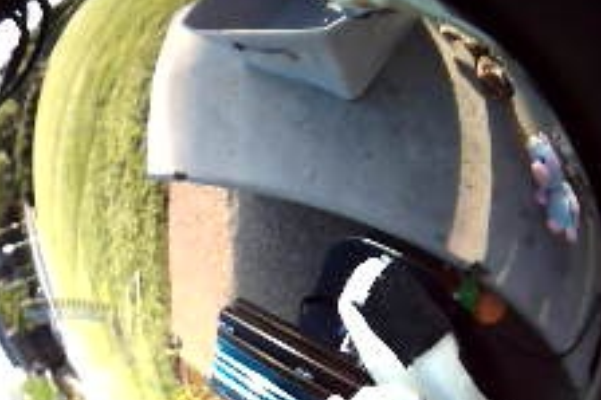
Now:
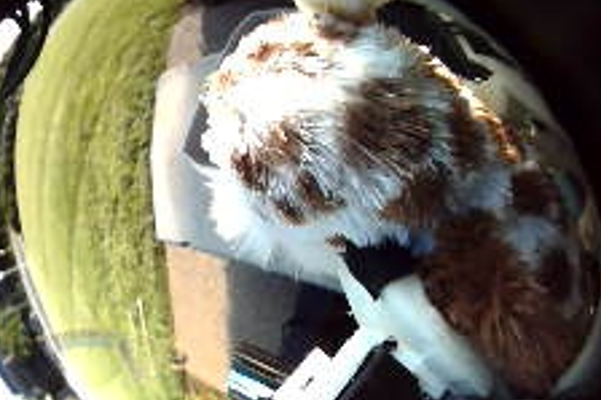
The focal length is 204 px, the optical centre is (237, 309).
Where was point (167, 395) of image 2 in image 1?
[159, 382]
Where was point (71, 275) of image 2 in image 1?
[75, 248]
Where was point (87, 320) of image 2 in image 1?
[86, 295]
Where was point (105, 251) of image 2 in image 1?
[109, 220]
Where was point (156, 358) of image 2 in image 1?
[151, 340]
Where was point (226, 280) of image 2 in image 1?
[233, 253]
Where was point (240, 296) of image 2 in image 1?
[247, 273]
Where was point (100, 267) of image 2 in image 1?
[102, 238]
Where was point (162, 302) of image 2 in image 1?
[160, 277]
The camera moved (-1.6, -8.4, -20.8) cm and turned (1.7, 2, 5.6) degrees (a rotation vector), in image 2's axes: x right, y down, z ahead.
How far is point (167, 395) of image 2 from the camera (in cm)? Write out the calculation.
In image 1: (159, 382)
Lens distortion: too large to triangulate
Depth ≈ 274.9 cm
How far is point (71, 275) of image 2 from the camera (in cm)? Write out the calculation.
In image 1: (75, 248)
Lens distortion: too large to triangulate
Depth ≈ 302.0 cm
